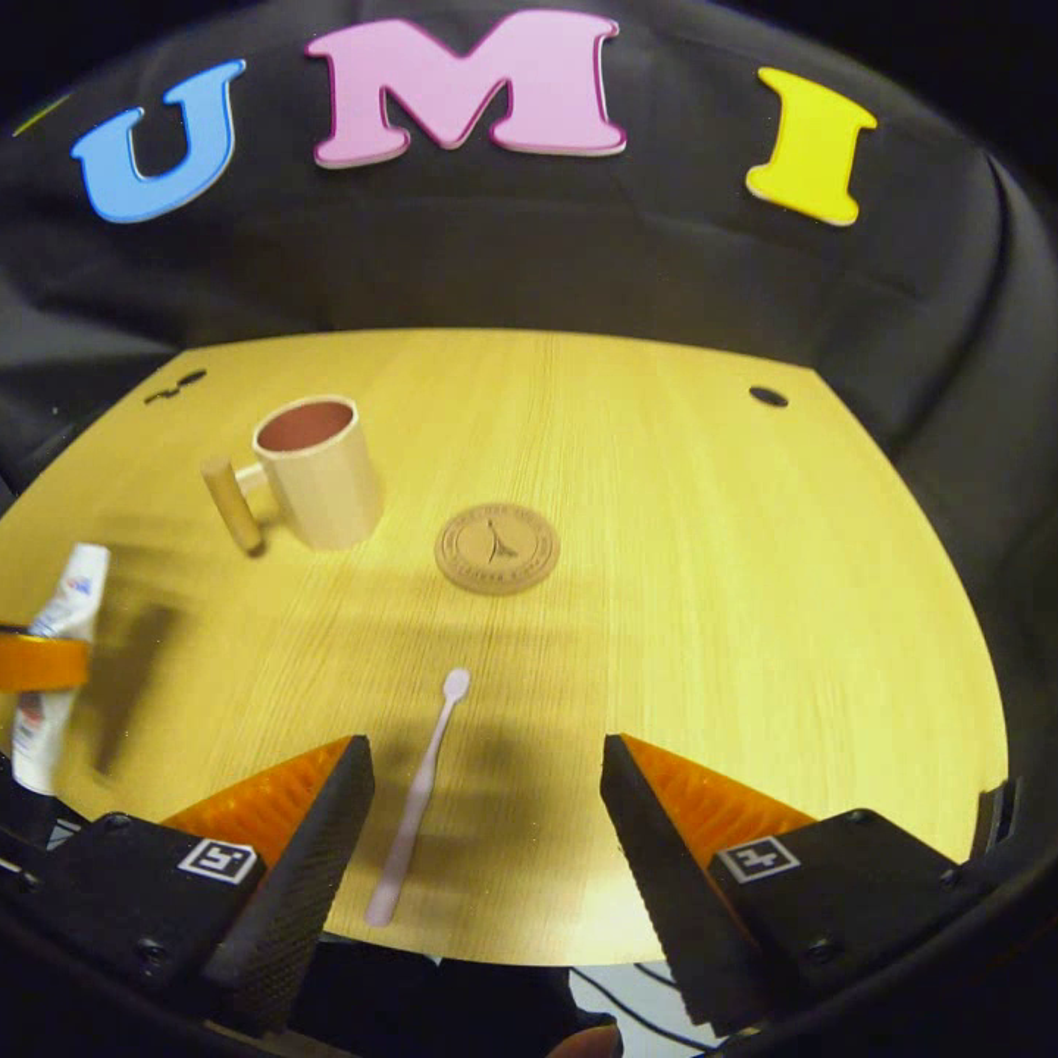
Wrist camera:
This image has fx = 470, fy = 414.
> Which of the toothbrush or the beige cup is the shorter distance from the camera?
the toothbrush
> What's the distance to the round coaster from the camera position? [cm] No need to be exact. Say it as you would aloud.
thirty-four centimetres
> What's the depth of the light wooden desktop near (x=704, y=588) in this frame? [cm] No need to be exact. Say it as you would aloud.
thirty centimetres
